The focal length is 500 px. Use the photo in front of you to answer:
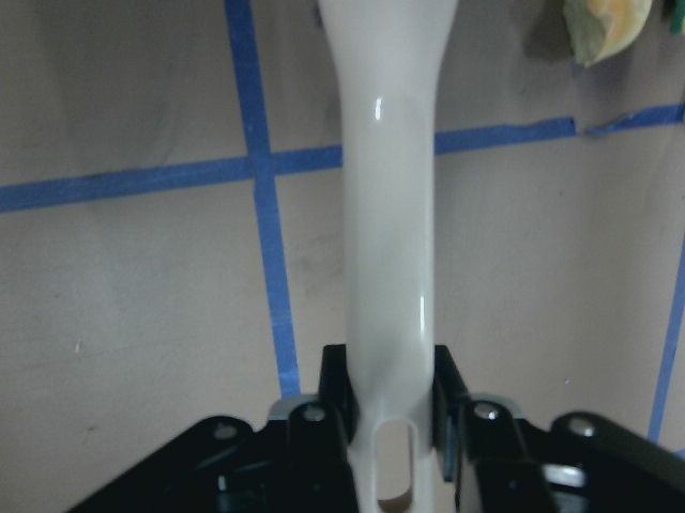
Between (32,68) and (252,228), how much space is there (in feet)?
0.325

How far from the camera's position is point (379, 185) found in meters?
0.128

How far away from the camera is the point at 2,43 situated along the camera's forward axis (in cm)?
17.6

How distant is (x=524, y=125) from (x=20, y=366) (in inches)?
9.84

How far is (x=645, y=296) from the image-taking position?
29.4 cm

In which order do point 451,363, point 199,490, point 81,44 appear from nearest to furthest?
point 199,490 < point 451,363 < point 81,44

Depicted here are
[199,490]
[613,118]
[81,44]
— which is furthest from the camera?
[613,118]

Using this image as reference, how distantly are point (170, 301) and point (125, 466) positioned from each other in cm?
8.9

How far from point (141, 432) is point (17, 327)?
7.3cm

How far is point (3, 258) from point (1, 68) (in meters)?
0.072

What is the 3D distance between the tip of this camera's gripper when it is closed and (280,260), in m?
0.089

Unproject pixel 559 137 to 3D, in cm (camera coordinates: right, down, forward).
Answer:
(10.2, -5.8, 24.5)

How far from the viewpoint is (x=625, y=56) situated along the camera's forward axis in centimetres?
24.0

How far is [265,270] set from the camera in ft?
0.748

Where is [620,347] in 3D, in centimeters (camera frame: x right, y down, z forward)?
(16.3, 5.6, 30.2)

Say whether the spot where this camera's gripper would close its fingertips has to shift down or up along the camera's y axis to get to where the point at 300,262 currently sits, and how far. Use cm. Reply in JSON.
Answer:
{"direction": "up", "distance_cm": 3.5}

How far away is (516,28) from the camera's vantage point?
8.73 inches

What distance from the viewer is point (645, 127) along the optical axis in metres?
0.256

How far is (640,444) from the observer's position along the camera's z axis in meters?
0.101

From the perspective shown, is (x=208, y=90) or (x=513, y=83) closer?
(x=208, y=90)

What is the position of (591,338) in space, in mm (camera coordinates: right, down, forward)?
(141, 49, 294)

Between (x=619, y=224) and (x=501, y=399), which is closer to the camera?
(x=501, y=399)

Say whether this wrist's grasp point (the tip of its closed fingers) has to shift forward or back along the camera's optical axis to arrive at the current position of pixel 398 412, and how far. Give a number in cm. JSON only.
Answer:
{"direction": "back", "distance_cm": 2.5}

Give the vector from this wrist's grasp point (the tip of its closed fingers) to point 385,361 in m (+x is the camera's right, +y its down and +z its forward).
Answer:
(-0.002, -0.010, -0.025)

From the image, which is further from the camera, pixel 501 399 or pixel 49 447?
pixel 49 447

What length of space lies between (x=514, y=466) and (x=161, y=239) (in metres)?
0.171

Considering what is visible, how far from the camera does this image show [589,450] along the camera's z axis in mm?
100
